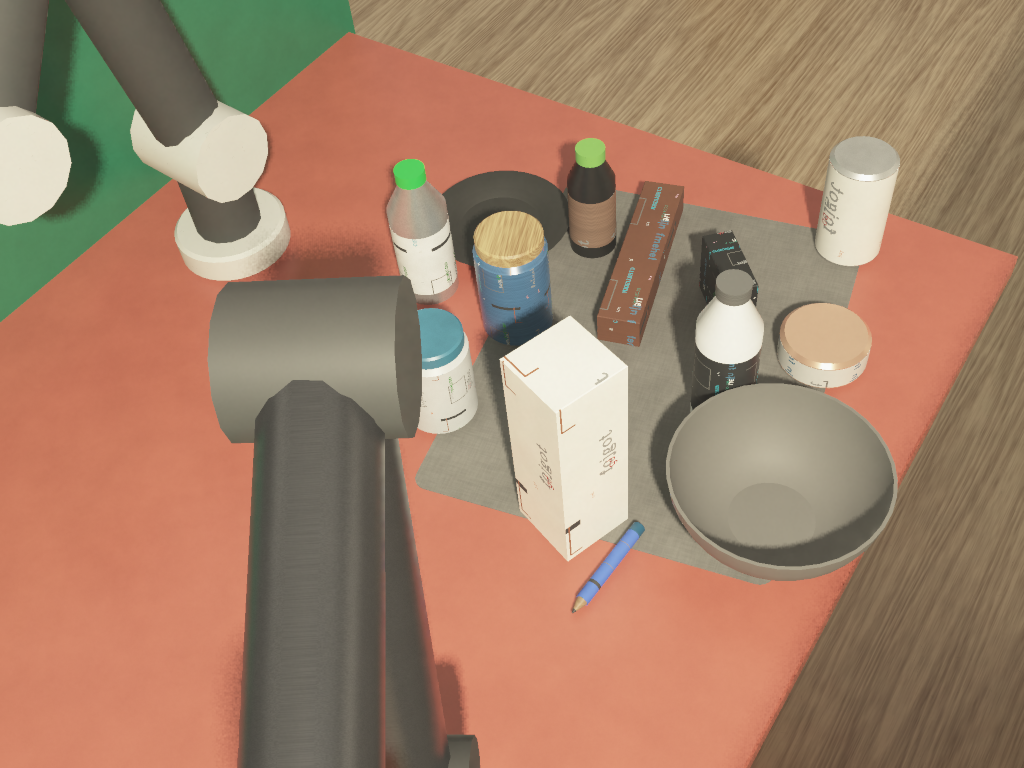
1. The bottle at (591, 201) is how far from the camera? Give it in meters.
Roughly 1.147 m.
2. Can you tell how far the can at (856, 200) is from the camera? Give it in meters.
Somewhere near 1.098 m.
3. Work out whether the box at (640, 264) or the spot at pixel (390, 157) is the more distant one.
The spot at pixel (390, 157) is the more distant one.
4. Order the spot at pixel (111, 767) and the spot at pixel (182, 473) by distance to the camera: which is closest?
That's the spot at pixel (111, 767).
5. Is the spot at pixel (578, 56) or the spot at pixel (871, 550) the nearer one?
The spot at pixel (871, 550) is closest.
6. So how far is the box at (640, 264) from the can at (856, 200)? Give it in meters.
roughly 0.217 m
7. Range to the spot at pixel (581, 445)? Give it in meters.
0.867 m or so.
